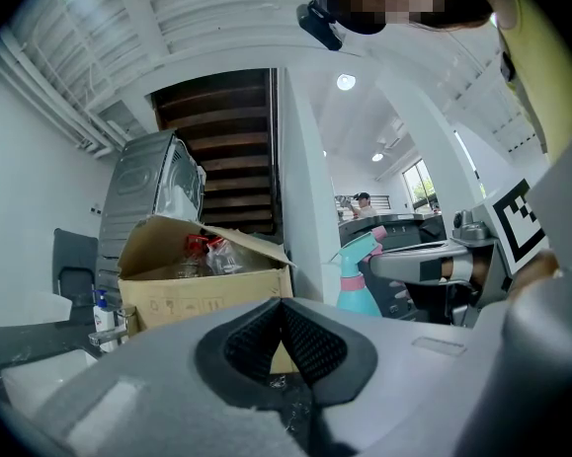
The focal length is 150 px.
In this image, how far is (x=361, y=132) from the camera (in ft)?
15.225

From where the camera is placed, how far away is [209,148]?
1.413m

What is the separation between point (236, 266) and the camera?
0.582 meters

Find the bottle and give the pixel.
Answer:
[359,278]

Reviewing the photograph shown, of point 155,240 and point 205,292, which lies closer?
point 205,292

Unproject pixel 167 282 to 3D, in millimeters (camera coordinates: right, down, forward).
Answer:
(-286, 134, 290)

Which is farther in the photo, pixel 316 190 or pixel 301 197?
pixel 301 197

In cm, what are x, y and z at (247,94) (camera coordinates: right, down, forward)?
(-35.5, -130.2, 111.7)

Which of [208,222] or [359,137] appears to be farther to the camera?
[359,137]

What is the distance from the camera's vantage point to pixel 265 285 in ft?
0.993

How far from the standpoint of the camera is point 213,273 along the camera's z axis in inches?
22.73

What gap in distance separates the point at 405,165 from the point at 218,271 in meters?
8.398

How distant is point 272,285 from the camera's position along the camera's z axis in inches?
11.98

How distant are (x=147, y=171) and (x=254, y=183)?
4.144 feet

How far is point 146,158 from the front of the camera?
0.652m

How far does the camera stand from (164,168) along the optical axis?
2.208 feet

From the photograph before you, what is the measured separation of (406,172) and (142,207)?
8.985 metres

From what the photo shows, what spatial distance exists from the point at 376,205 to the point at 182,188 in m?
7.773
